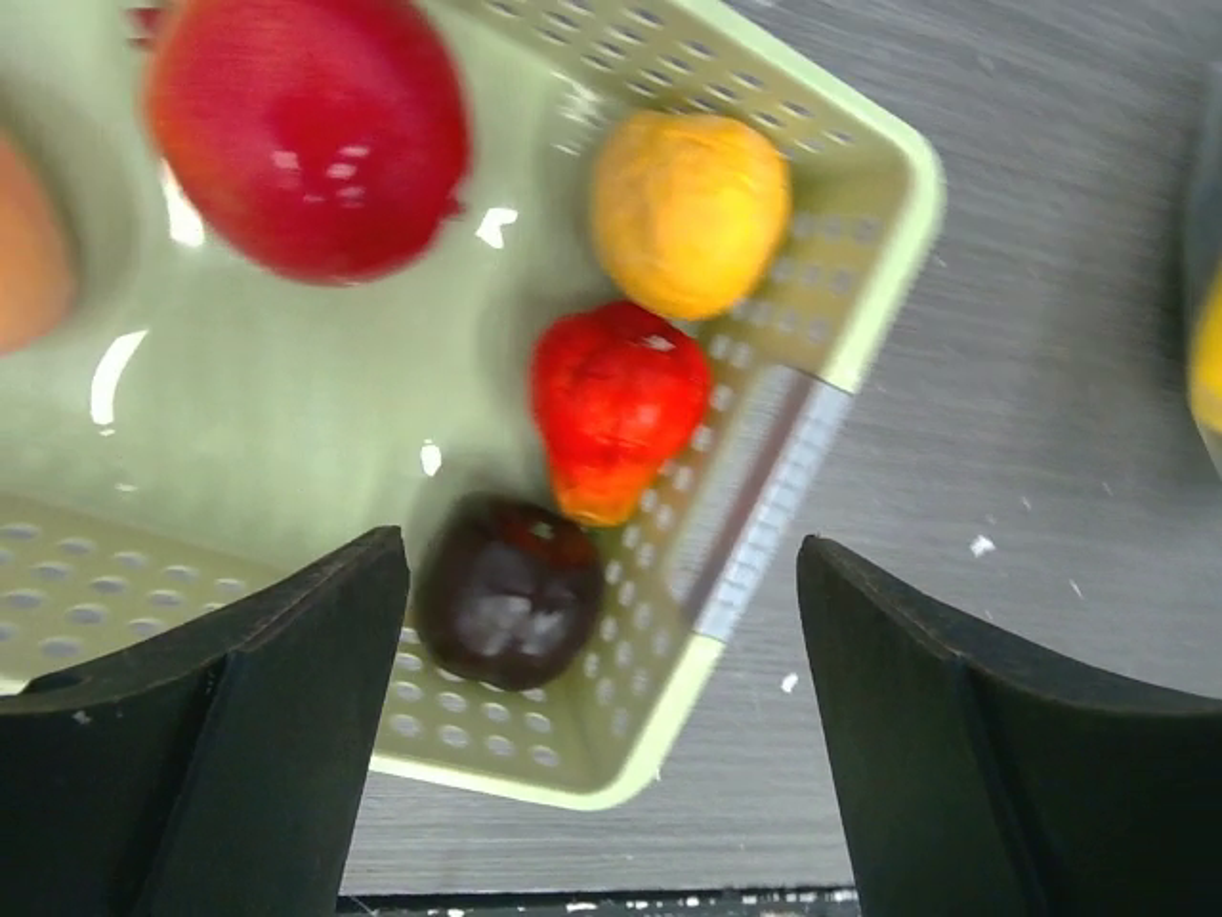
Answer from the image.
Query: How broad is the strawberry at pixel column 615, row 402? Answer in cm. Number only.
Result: 5.3
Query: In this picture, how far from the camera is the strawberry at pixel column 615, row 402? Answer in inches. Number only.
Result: 8.5
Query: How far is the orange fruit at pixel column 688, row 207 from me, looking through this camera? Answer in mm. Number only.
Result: 200
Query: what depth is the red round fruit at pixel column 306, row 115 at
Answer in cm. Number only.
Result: 16.0
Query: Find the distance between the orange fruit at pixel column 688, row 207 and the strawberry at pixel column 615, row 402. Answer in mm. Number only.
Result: 57
